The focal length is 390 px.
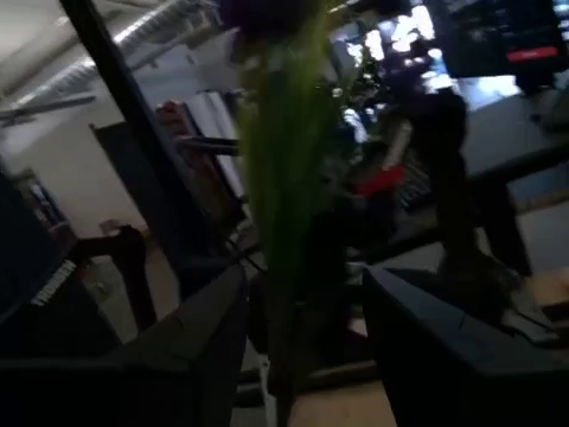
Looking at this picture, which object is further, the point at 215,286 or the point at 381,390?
the point at 381,390

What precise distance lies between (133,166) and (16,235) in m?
1.141

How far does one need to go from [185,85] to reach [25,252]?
11.412ft

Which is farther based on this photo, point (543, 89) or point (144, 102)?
point (543, 89)

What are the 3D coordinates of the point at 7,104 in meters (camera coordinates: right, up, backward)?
(-3.339, 1.307, -4.484)

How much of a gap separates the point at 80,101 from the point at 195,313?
535.6cm

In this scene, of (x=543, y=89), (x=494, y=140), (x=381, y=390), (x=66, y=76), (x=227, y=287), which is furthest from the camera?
(x=66, y=76)

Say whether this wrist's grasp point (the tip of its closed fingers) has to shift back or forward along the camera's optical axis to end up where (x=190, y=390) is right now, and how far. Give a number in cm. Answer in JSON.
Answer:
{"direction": "back", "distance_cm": 5.2}

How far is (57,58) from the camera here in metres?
4.449

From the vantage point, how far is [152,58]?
491.1cm

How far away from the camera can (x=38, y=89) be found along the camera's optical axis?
450.2 centimetres

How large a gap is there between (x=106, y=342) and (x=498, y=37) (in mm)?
2688

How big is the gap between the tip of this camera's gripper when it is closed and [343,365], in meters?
0.671

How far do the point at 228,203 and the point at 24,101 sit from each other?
113.78 inches

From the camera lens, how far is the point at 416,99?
0.506 metres

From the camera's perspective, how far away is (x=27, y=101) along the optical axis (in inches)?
177.50

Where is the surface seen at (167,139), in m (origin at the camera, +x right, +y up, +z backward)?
(-0.181, 0.114, -0.590)

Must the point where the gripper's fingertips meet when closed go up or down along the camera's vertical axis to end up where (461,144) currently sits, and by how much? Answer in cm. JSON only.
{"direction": "up", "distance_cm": 11.2}

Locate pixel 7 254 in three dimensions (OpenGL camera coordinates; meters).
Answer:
(-1.540, -0.227, -2.065)

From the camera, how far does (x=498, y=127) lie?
1114 mm

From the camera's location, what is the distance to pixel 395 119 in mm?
492

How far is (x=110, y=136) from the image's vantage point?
3.144 m

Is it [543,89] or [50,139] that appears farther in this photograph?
[50,139]

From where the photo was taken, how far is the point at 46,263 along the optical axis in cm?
225.8

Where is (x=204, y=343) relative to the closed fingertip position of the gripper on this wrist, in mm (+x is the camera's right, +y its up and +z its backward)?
(-20, -3, 45)

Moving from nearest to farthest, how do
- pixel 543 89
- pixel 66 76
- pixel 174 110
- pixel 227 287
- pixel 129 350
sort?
pixel 129 350 < pixel 227 287 < pixel 543 89 < pixel 174 110 < pixel 66 76
